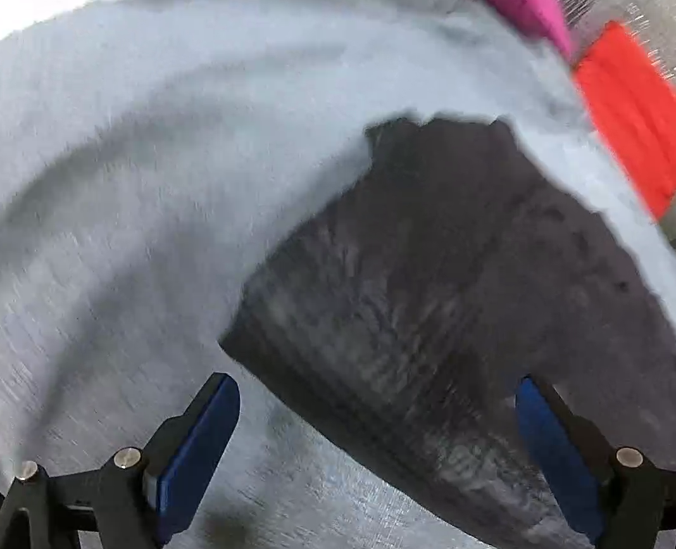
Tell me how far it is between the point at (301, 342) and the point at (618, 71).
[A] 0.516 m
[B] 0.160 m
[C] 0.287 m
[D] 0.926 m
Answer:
D
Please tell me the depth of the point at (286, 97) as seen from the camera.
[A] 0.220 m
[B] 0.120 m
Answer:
A
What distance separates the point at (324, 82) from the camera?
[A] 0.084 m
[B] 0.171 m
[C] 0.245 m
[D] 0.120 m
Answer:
C
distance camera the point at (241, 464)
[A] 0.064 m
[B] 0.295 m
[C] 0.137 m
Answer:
C
